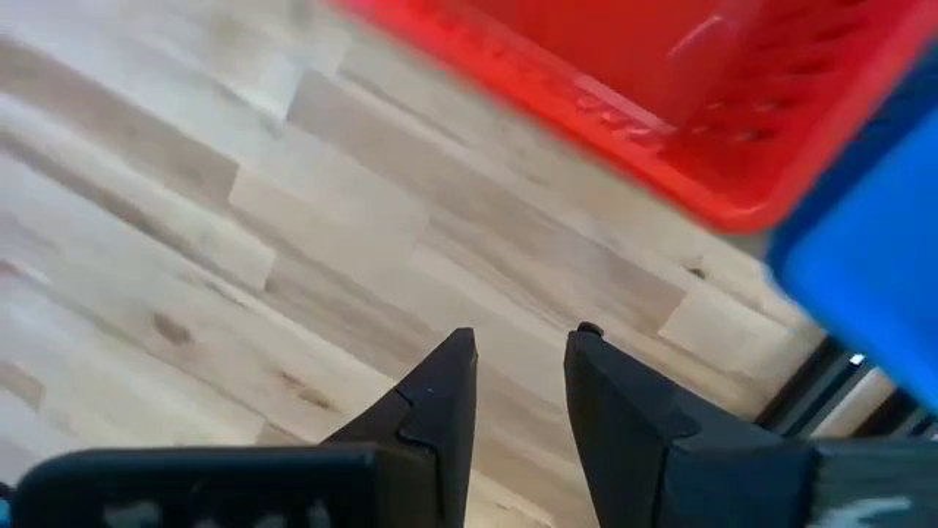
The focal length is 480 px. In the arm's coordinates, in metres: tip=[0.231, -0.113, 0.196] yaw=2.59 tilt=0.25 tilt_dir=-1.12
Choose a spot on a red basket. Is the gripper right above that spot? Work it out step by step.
Red basket: at (642, 87)
Going straight down, the gripper lands at: (562, 224)
Offset right in the image: about 0.045 m
Offset up in the image: about 0.084 m
Image right, in the arm's axes = (cos(yaw), sin(yaw)) = (cos(2.59), sin(2.59)) = (-0.852, 0.524)
Image up, in the arm's axes = (-sin(yaw), cos(yaw)) = (-0.524, -0.852)
Move = offset right * image right + offset up * image up = 0.045 * (-0.852, 0.524) + 0.084 * (-0.524, -0.852) = (-0.082, -0.048) m
Goal = tip + move = (0.231, -0.113) + (-0.082, -0.048) = (0.149, -0.161) m
Distance to move = sqrt((-0.082)^2 + (-0.048)^2) = 0.095 m
Lined up (within 0.02 m)? 0.095 >= 0.02, so no
